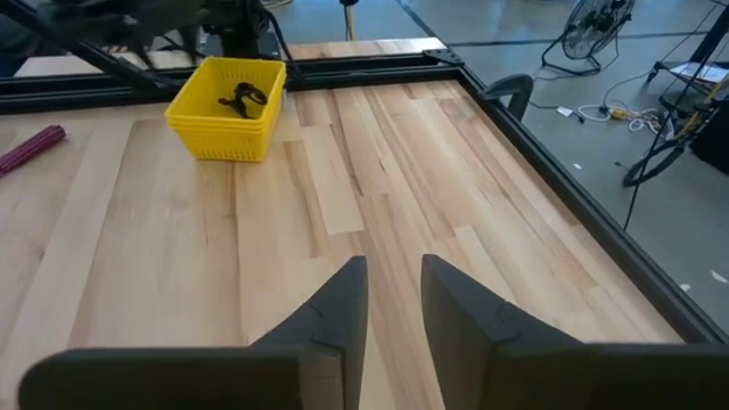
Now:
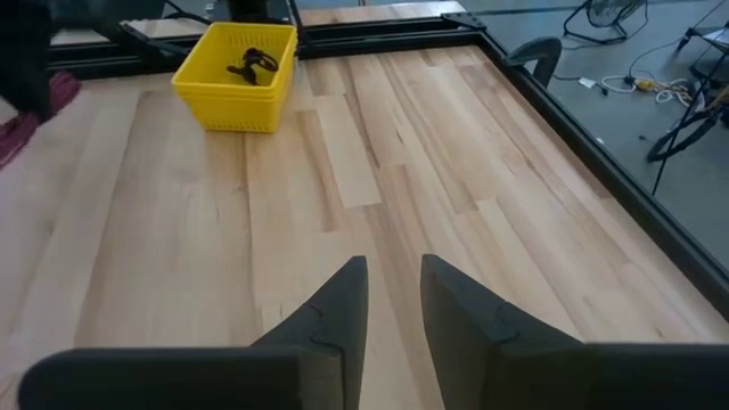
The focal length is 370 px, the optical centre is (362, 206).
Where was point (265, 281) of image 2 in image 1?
[252, 306]
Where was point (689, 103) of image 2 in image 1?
[658, 131]
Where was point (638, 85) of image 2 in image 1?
[612, 114]
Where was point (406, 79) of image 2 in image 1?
[388, 111]
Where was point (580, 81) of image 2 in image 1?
[558, 110]
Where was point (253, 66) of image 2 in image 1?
[243, 99]
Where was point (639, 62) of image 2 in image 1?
[612, 92]
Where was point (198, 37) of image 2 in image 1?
[190, 70]
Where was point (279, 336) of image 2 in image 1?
on the gripper
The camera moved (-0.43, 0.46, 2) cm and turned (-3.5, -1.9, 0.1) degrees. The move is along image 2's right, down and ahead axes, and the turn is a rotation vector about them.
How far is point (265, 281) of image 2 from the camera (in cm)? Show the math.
Match in image 1: (252, 306)
Lens distortion: small
Without the rotation = (252, 306) rotated by (3.5, 1.9, -0.1) degrees = (267, 281)
Shift in x = 267 - 265 = 2 px, too small to triangulate
Depth: about 32.1 cm
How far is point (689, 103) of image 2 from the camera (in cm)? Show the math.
Match in image 1: (658, 131)
Lens distortion: small
Without the rotation = (658, 131) rotated by (3.5, 1.9, -0.1) degrees = (683, 104)
Shift in x = 683 - 689 = -6 px, too small to triangulate
Depth: about 198.9 cm
